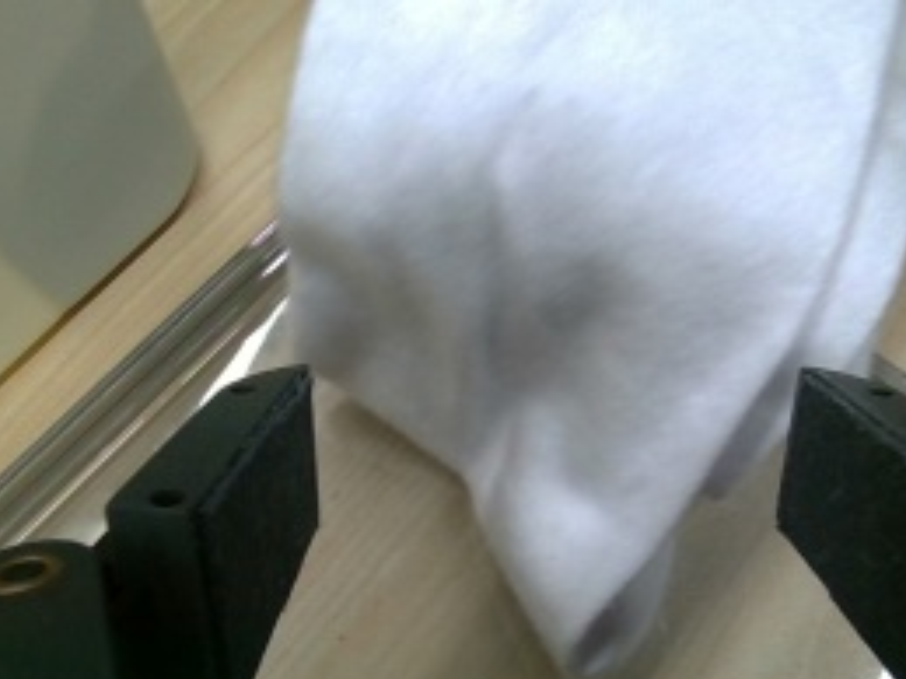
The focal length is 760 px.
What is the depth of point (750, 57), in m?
0.106
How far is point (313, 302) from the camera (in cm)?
11.5
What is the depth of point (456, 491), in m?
0.159
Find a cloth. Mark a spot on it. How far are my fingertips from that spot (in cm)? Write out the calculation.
Where the fingertips would meet: at (571, 433), depth: about 11.2 cm
Cloth: at (603, 180), depth: about 10.4 cm
Ahead = object depth - fingertip depth = 10.4 - 11.2 = -0.8 cm
Right of the fingertips: about 0.4 cm
Down from the fingertips: about -3.5 cm
Straight-line distance = sqrt(ahead^2 + right^2 + down^2) = sqrt((-0.8)^2 + 0.4^2 + (-3.5)^2) = 3.6 cm
